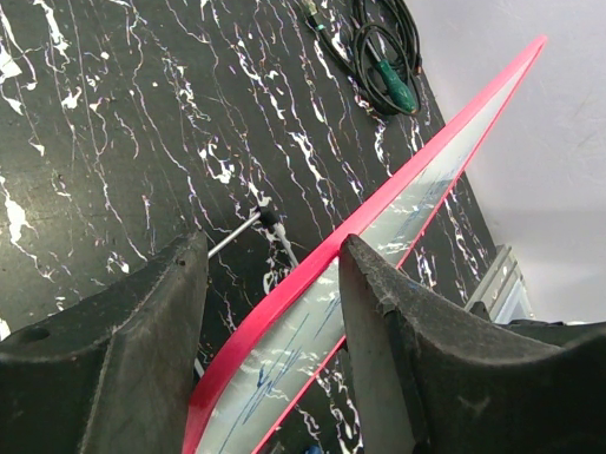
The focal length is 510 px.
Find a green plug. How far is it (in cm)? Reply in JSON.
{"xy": [400, 94], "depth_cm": 72.8}
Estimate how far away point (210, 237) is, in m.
0.446
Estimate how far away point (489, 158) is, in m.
0.884
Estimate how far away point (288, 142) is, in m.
0.558
